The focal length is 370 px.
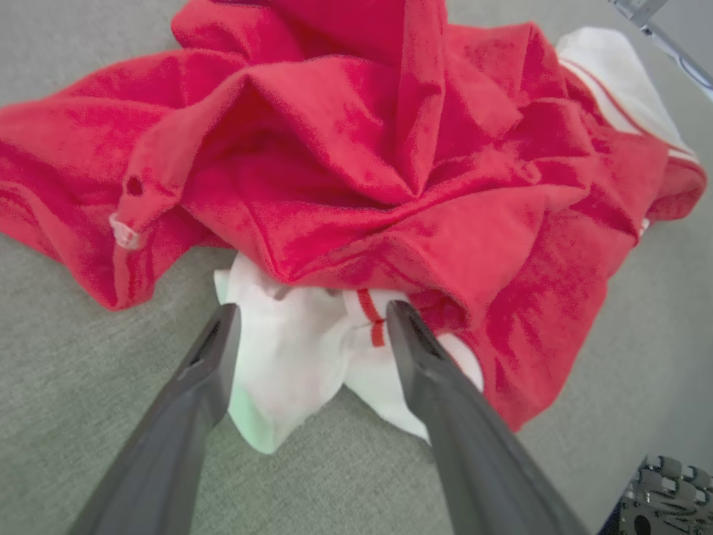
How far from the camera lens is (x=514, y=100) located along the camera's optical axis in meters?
0.20

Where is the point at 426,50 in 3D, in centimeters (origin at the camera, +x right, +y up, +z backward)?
(2.4, 7.5, -12.6)

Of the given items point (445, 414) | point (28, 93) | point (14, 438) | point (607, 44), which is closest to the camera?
point (445, 414)

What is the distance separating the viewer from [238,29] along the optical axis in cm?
16.1

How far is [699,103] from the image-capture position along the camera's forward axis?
1.197ft

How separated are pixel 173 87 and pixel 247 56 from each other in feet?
0.12

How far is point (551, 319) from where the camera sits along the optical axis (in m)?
0.17

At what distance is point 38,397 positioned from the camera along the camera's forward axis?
116 millimetres

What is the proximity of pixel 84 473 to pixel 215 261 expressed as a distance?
8.7cm

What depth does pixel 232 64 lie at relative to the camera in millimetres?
155

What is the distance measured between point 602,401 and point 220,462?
0.19m

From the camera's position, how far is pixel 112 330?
129 millimetres

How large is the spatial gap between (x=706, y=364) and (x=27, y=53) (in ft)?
1.44

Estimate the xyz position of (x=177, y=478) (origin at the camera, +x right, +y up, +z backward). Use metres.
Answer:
(-0.030, -0.036, -0.059)

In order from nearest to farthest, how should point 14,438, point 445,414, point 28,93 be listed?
point 445,414, point 14,438, point 28,93

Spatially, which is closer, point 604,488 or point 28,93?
point 28,93

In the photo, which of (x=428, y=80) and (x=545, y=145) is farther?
(x=545, y=145)

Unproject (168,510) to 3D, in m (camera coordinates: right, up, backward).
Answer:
(-0.030, -0.039, -0.055)

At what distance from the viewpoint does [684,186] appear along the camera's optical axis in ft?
0.84

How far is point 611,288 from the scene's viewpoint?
22.7 centimetres

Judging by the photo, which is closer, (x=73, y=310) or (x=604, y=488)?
(x=73, y=310)

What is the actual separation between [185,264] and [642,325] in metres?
0.26

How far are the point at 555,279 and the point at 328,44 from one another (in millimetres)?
151
